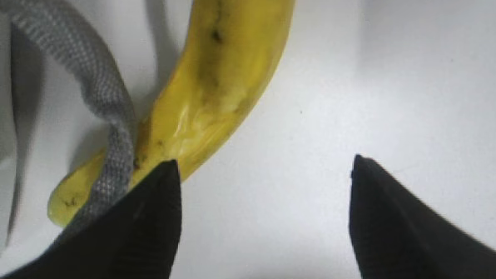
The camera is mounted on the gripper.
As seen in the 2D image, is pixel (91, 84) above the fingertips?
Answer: Yes.
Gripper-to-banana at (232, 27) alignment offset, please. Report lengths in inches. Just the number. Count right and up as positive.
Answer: [-0.4, 1.5]
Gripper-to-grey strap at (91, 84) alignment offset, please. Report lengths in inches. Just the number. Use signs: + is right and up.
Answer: [-2.4, 0.8]
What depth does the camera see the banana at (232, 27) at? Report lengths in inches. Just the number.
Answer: 5.7
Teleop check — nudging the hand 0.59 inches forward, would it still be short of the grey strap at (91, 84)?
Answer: Yes.
